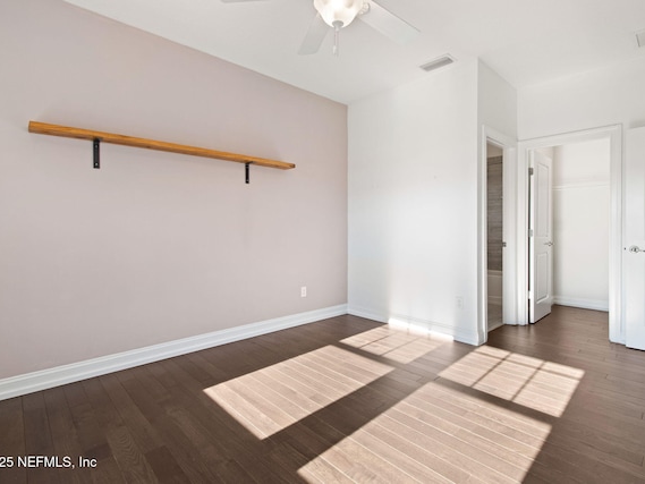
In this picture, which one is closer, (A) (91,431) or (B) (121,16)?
(A) (91,431)

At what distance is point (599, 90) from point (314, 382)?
13.2ft

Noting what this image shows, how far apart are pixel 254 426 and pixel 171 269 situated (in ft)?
5.60

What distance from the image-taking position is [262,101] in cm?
380

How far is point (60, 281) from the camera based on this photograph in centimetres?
266

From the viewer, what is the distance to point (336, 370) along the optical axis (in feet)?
9.34

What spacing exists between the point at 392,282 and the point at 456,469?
2633mm

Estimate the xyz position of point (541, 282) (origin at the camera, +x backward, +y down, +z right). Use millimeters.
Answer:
(-4356, 524, 2814)

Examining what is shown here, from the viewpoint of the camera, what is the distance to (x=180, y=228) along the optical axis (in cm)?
323

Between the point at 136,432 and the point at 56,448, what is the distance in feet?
1.24

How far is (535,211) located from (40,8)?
5.07 metres

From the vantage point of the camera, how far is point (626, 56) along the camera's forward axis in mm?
3205

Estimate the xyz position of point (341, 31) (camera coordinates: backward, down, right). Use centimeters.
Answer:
(-288, -175, 16)

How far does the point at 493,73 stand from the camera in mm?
3604

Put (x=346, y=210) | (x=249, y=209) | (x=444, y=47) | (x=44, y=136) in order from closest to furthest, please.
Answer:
(x=44, y=136) < (x=444, y=47) < (x=249, y=209) < (x=346, y=210)

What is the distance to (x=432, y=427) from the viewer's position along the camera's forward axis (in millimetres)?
1988

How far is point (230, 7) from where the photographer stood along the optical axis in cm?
264

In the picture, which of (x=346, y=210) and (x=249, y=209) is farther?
(x=346, y=210)

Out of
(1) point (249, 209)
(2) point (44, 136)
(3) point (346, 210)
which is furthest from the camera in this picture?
(3) point (346, 210)

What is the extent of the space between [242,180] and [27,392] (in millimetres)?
2384

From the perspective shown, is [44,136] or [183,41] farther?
[183,41]

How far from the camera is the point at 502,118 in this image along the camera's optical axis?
378 cm

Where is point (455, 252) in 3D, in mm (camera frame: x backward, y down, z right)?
(-3568, 107, 1387)
